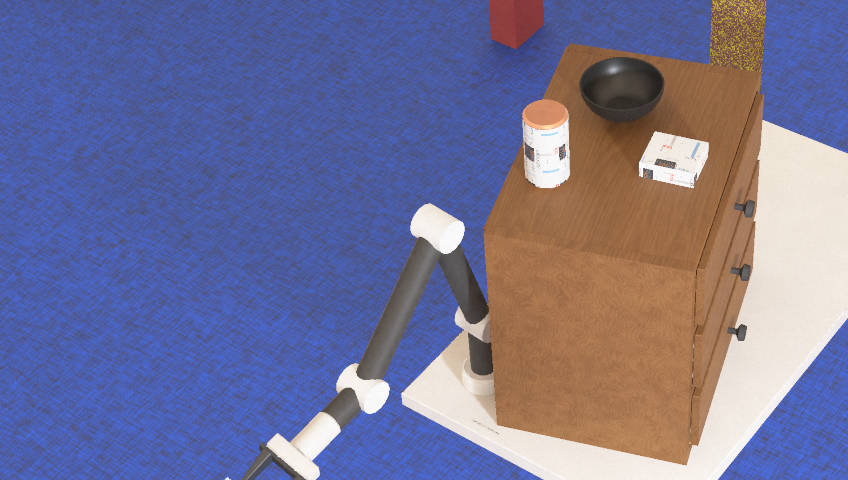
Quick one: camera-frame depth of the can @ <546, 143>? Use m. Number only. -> 2.75
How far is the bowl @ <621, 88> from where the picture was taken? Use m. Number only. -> 2.95
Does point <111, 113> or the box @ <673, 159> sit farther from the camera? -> point <111, 113>
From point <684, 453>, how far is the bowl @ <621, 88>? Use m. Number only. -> 0.57
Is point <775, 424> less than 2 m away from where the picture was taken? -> No
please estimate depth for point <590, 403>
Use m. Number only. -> 2.93
